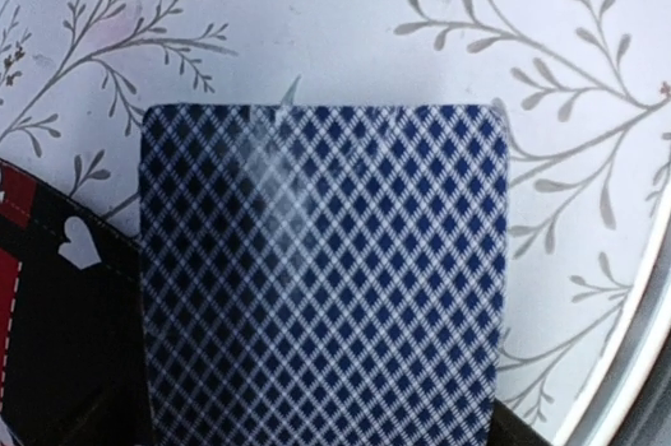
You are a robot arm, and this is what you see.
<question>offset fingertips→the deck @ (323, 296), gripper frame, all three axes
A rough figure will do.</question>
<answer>Right 1 cm, up 4 cm and back 1 cm.</answer>
